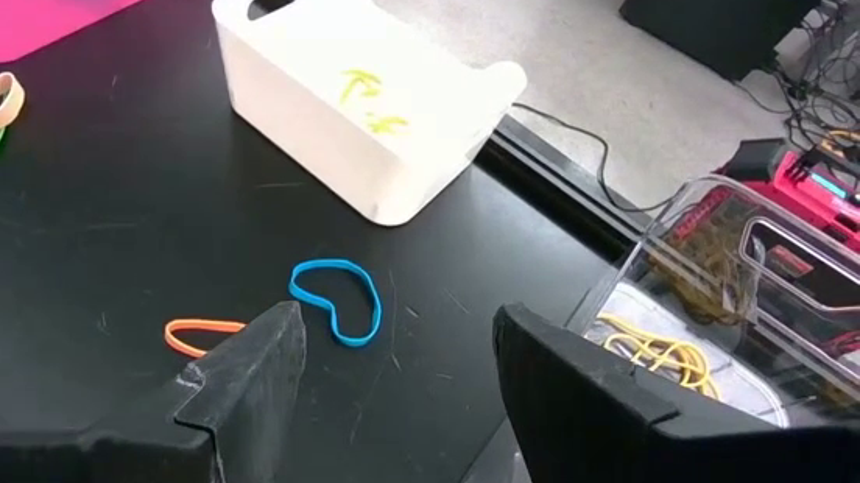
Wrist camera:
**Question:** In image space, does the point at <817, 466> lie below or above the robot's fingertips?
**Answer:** In the picture, the point at <817, 466> is below the robot's fingertips.

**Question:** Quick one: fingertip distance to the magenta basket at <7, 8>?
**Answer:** 402 mm away.

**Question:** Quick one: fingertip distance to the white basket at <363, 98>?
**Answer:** 337 mm away.

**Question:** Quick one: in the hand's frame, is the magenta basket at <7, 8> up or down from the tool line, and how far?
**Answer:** Shift 85 mm up.

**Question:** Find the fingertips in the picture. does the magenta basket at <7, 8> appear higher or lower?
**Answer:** In the picture, the magenta basket at <7, 8> appears higher than the fingertips.

